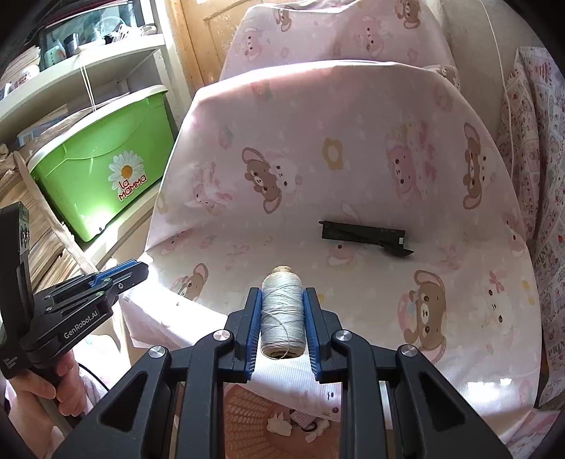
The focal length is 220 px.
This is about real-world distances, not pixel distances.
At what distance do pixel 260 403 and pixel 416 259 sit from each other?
456 mm

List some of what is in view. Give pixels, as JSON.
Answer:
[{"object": "pink basket", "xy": [247, 424]}]

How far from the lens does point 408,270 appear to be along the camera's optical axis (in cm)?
19.9

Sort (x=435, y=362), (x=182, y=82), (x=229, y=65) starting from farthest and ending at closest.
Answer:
(x=182, y=82) → (x=229, y=65) → (x=435, y=362)

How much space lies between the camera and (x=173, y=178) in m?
0.29

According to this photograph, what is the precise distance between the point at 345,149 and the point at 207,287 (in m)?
0.22

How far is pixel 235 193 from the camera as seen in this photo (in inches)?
11.31

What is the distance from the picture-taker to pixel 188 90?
0.50 meters

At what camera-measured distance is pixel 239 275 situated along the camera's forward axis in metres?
0.25

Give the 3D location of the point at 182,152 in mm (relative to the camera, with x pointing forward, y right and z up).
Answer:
(277, -146, 126)

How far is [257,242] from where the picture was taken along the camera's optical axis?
0.29 m

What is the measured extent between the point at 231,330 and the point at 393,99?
0.23 meters

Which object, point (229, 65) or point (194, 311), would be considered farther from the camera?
point (229, 65)

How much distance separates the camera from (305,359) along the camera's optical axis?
160mm

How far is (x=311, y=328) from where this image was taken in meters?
0.09

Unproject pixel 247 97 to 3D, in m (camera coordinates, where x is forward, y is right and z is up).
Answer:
(0.215, -0.041, 0.167)

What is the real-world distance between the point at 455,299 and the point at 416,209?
107mm

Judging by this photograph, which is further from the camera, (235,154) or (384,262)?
(235,154)
